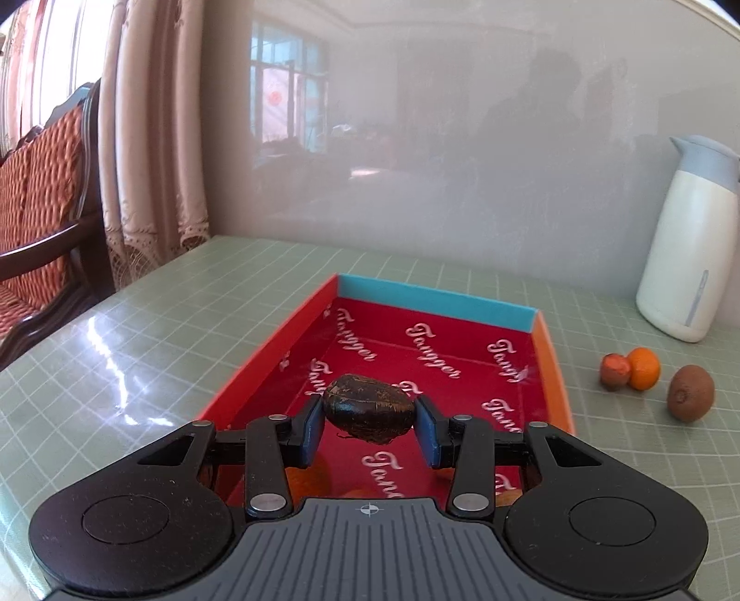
> Assess if the box located at <551, 352> is at a larger distance from the camera than the point at <292, 275>. True or false?
false
> How far would I have to move to get from the point at <292, 275> to the box located at <551, 352> in a straight line? Report lengths in inches. Roughly is fine. Number only.
12
> Is the point at <655, 309> at a shallower depth than the point at <534, 310>? True or false?
false
> Find the real distance, not the image one, between the point at <364, 58> and the point at <472, 152>. Report lengths in inches. Roughly is fine. Number only.
9
